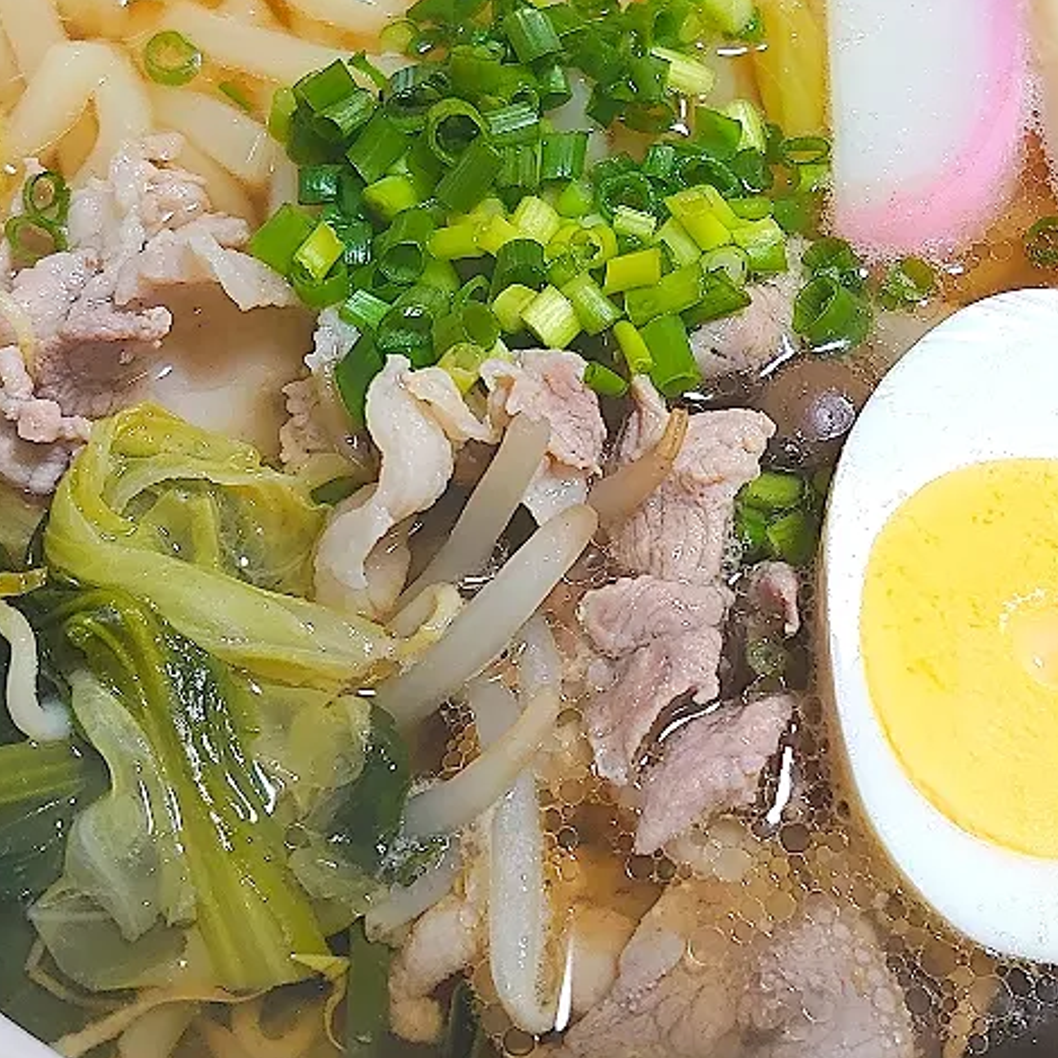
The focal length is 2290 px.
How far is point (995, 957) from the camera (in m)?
0.175
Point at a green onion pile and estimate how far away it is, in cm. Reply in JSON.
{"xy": [522, 183], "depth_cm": 19.7}
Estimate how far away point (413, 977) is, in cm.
17.6
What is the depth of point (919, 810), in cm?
17.6
